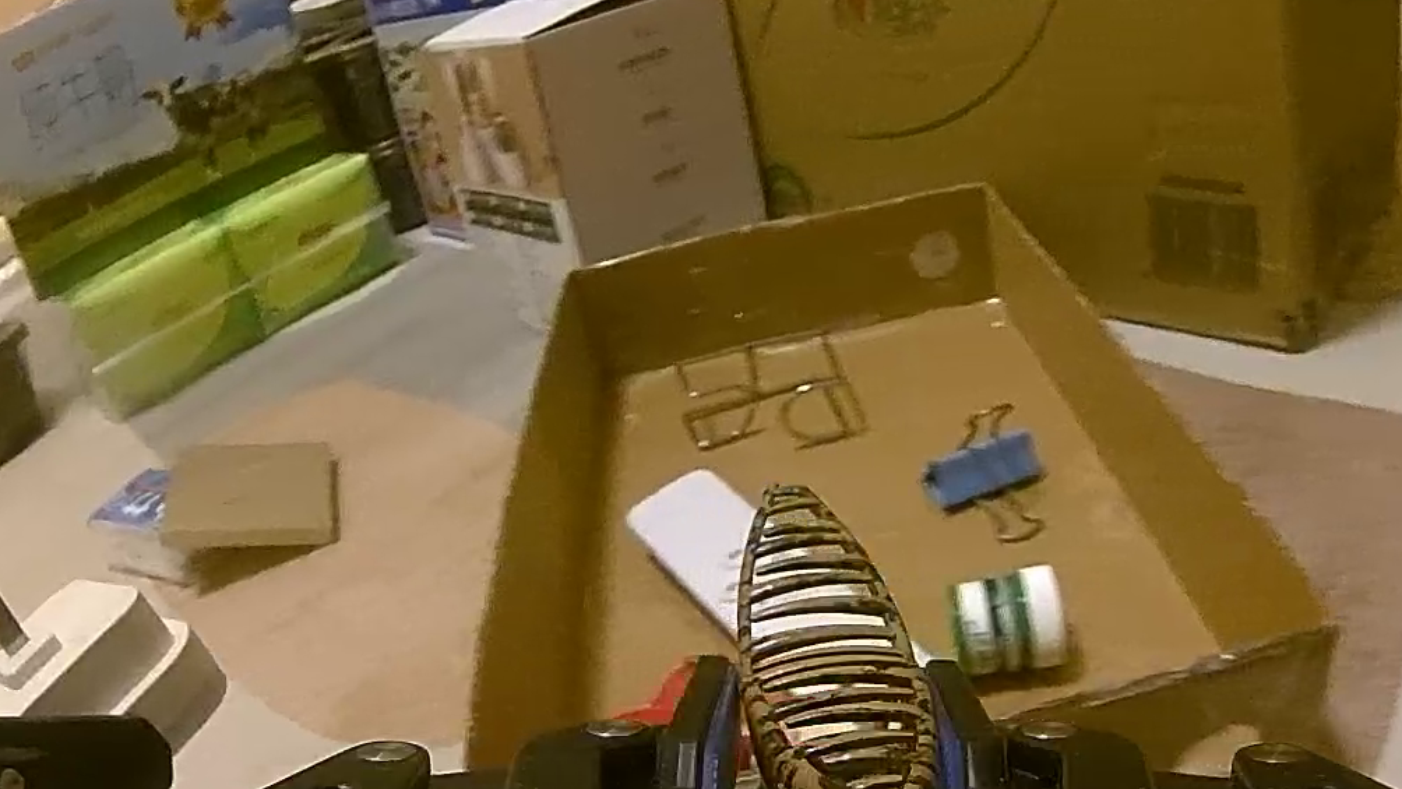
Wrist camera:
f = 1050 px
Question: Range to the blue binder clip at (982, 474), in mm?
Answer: 390 mm

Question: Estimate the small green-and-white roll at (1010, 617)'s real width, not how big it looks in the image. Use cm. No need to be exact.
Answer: 3 cm

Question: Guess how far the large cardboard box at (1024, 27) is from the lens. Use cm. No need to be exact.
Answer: 45 cm

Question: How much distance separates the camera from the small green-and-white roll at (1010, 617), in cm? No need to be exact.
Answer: 30 cm

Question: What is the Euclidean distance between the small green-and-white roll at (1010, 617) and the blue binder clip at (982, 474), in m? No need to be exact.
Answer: 0.10 m

